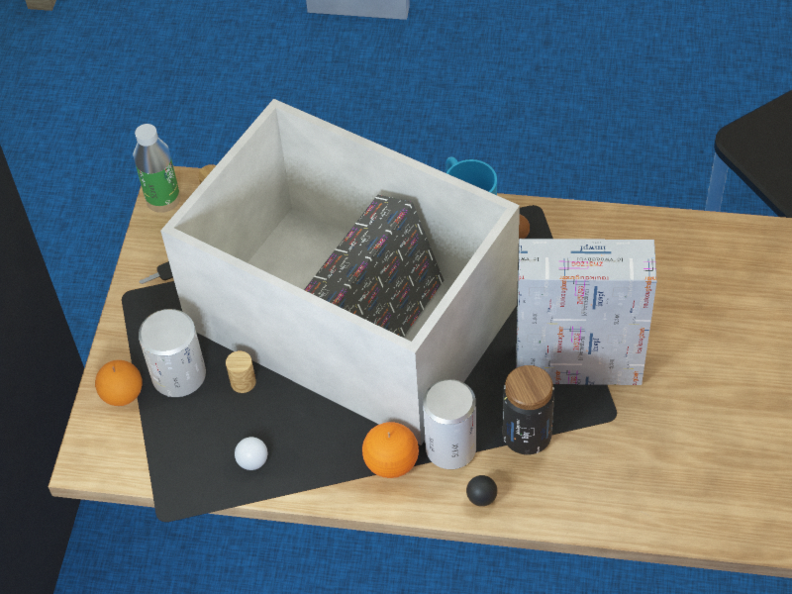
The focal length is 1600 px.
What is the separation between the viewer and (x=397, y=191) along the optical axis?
2150mm

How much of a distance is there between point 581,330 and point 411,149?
1487 mm

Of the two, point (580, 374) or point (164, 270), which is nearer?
point (580, 374)

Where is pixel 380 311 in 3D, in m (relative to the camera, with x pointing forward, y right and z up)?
(2.115, -0.020, -0.019)

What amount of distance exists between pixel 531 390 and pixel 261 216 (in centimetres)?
50.4

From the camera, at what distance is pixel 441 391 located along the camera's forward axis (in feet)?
6.558

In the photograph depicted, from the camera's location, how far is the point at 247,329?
2120 millimetres

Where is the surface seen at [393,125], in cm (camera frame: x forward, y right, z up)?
(350.6, -0.5, 37.7)

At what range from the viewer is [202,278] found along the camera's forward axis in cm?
208.2

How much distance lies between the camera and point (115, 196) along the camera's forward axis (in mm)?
3424

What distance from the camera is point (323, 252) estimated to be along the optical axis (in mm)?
2284

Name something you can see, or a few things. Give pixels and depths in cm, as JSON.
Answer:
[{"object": "can", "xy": [449, 424], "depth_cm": 197.5}, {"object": "ball", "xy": [250, 453], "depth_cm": 205.4}]

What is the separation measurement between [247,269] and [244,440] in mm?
230

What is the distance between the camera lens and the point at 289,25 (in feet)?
12.139

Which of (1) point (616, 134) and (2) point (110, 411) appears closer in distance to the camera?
(2) point (110, 411)

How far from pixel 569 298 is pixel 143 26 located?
2021 mm

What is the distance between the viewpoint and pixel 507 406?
78.95 inches
